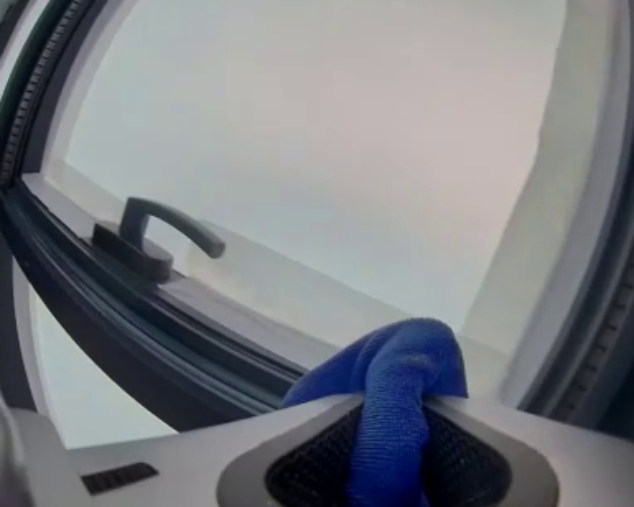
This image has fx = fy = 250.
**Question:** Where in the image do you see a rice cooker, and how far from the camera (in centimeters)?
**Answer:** This image doesn't seem to have a rice cooker in it.

